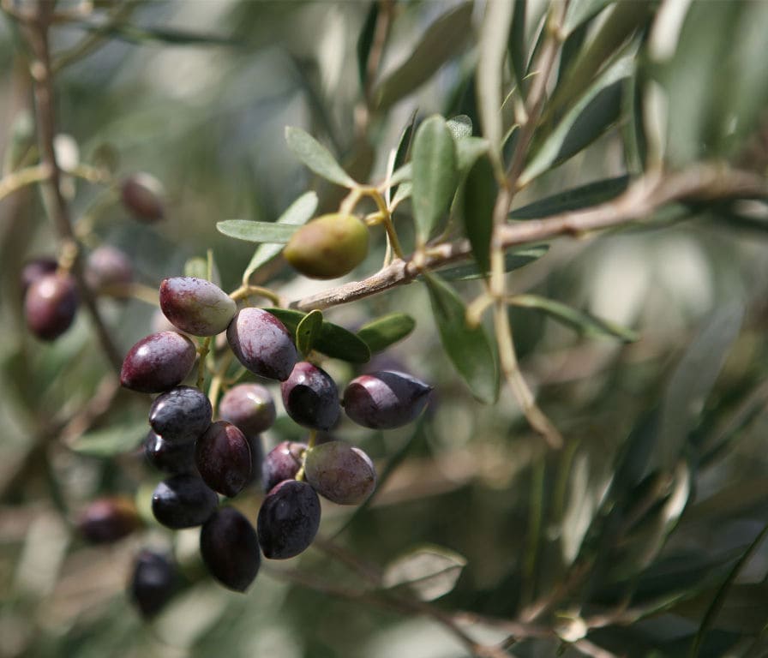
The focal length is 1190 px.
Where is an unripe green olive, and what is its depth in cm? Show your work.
Position in the image: (328, 246)
Edges: (286, 260), (367, 233)
Span in pixels = √((367 − 286)² + (260 − 233)²) = 85 px
True span ≈ 2.0 cm
Depth = focal length × true span / span in pixels = 1190 × 2.0 / 85 = 28.0 cm
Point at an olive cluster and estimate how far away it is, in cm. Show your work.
Position in the image: (242, 426)
Edges: (159, 290), (316, 531)
Span in pixels = √((316 − 159)² + (531 − 290)²) = 288 px
True span ≈ 7.2 cm
Depth = focal length × true span / span in pixels = 1190 × 7.2 / 288 = 29.8 cm
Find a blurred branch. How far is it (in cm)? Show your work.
Position in the image: (55, 174)
Edges: (37, 7), (117, 369)
Span in pixels = √((117 − 37)² + (369 − 7)²) = 371 px
True span ≈ 12.0 cm
Depth = focal length × true span / span in pixels = 1190 × 12.0 / 371 = 38.5 cm
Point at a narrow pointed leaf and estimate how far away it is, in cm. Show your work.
Position in the image: (464, 341)
Edges: (429, 274), (493, 401)
Span in pixels = √((493 − 429)² + (401 − 274)²) = 142 px
True span ≈ 3.4 cm
Depth = focal length × true span / span in pixels = 1190 × 3.4 / 142 = 28.5 cm
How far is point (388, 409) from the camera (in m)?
0.299
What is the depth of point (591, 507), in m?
0.385
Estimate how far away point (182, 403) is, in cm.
28.5
